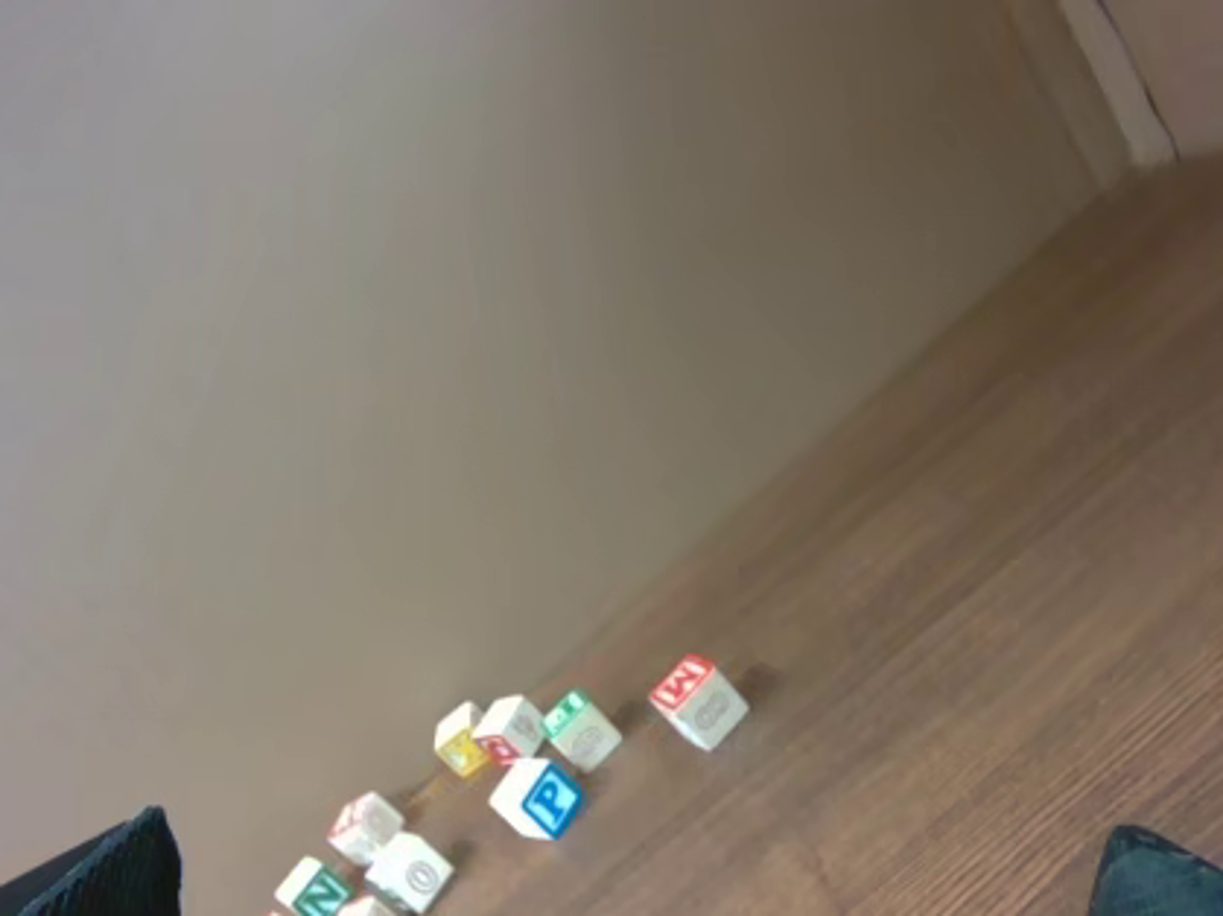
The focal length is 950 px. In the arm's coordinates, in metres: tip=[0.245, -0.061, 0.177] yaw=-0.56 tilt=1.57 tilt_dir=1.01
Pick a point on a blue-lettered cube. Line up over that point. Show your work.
Blue-lettered cube: pixel (538, 792)
Spot straight below the gripper: below the picture
Error right in the picture ≈ -0.198 m
Error up in the picture ≈ 0.316 m
Picture right, in the arm's axes = (cos(yaw), sin(yaw)) = (cos(-0.56), sin(-0.56)) = (0.847, -0.531)
Picture up, in the arm's axes = (-sin(yaw), cos(yaw)) = (0.531, 0.847)
Move = error right × picture right + error up × picture up = -0.198 × (0.847, -0.531) + 0.316 × (0.531, 0.847) = (0.000, 0.373) m
Target = tip + move = (0.245, -0.061) + (0.000, 0.373) = (0.245, 0.312) m
Distance to move = √(0.000² + 0.373²) = 0.373 m
Lined up already (within 0.02 m)? 0.373 ≥ 0.02, so no
